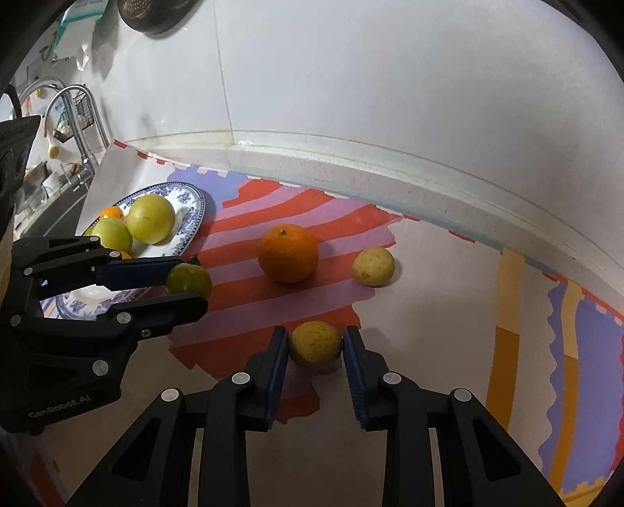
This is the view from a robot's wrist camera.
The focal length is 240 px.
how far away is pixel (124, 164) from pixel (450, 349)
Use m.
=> approx 0.487 m
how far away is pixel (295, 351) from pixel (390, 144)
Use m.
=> approx 0.177 m
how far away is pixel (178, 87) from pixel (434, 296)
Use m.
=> approx 0.390 m
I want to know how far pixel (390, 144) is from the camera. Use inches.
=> Estimated at 7.1 in.
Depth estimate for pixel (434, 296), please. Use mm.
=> Approximately 156 mm.
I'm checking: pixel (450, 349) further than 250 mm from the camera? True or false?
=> False
